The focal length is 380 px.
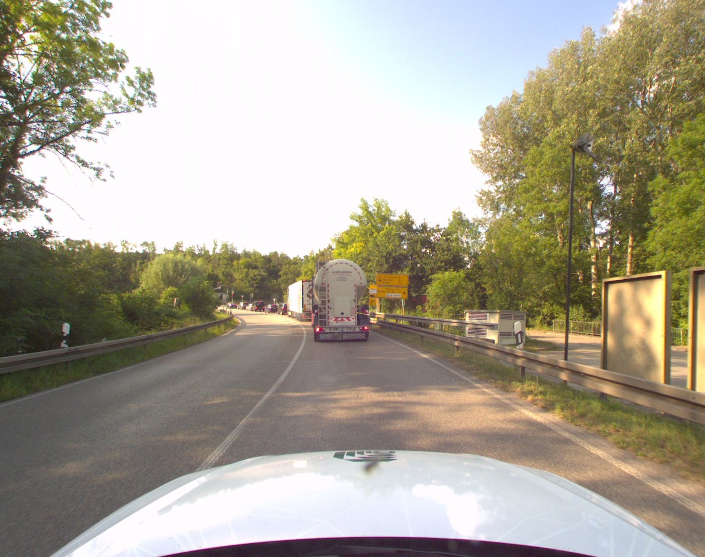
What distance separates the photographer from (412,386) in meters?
7.30

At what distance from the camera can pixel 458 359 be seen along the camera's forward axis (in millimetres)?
10404

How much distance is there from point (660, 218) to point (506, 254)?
32.7 feet

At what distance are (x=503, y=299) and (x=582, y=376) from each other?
17239 mm

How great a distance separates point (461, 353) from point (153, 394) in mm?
9108

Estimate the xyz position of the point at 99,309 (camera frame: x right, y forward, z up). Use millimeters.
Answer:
(-7790, 11784, -957)

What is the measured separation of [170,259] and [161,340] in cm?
4956

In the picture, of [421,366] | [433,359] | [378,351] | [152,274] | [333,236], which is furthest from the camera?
[152,274]

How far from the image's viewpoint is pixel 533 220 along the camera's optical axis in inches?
1346

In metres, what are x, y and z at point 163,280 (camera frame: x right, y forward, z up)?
(-27.54, 56.14, -0.37)

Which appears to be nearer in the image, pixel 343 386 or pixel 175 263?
pixel 343 386

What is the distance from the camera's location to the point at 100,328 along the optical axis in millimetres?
10922

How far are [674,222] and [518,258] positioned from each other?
8.41 metres

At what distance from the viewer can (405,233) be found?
44758 millimetres

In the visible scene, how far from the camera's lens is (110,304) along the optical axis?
12055mm

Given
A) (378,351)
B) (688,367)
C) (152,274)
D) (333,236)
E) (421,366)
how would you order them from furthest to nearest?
(152,274) → (333,236) → (378,351) → (421,366) → (688,367)

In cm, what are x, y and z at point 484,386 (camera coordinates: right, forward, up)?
(260, 719, -208)

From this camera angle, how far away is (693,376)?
4.84m

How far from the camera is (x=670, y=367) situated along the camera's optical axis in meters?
5.27

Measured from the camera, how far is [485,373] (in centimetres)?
807

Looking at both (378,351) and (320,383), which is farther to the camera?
(378,351)

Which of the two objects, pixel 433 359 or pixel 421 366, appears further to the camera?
pixel 433 359

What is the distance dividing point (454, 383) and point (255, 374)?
4.55 meters
